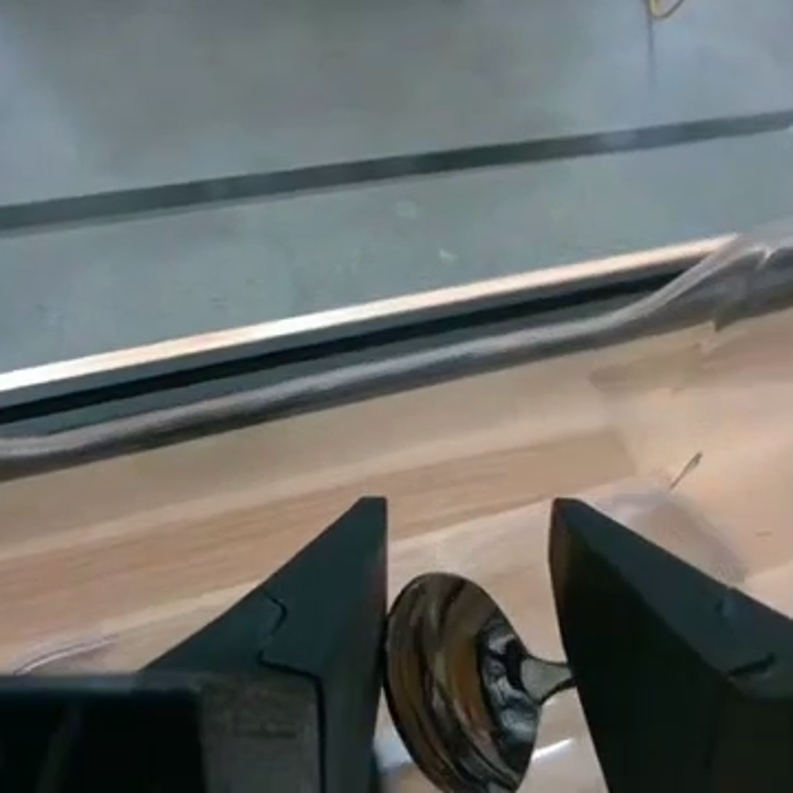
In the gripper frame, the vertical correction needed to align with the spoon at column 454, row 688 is 0.7 inches down.
